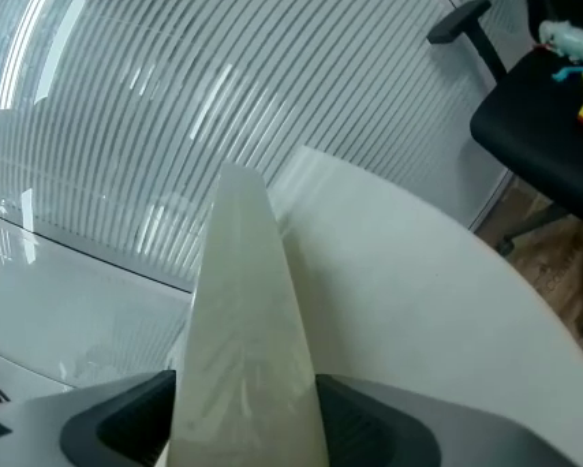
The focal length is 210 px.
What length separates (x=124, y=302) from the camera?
458mm

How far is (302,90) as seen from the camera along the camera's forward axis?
0.38 metres

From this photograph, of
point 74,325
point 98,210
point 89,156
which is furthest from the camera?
point 74,325

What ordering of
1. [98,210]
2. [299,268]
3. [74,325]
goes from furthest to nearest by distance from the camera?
[74,325] > [98,210] > [299,268]

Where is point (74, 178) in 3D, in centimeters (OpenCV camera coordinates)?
(-45.4, -14.4, 29.6)

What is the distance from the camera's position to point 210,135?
1.214ft

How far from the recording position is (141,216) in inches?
15.37

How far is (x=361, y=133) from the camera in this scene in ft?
1.48

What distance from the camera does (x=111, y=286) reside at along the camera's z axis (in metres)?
0.42

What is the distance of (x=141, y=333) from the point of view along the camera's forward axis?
52.6 cm

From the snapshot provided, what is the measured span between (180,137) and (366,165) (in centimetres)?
41.0

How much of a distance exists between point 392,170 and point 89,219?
2.457ft

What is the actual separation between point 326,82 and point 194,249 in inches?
18.43

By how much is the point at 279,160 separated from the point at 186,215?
0.23m

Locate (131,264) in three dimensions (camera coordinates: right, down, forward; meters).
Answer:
(-0.409, 0.069, 0.428)

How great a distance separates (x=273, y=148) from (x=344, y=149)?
0.520 ft

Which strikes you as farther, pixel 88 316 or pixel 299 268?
pixel 88 316

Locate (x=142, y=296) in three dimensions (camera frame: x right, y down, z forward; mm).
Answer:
(-422, 174, 471)

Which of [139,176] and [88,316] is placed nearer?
[139,176]

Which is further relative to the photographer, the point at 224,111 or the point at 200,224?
the point at 200,224

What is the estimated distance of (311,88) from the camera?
15.07 inches

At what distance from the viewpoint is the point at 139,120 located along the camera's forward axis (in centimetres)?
30.9

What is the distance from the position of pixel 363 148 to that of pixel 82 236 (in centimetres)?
70.7
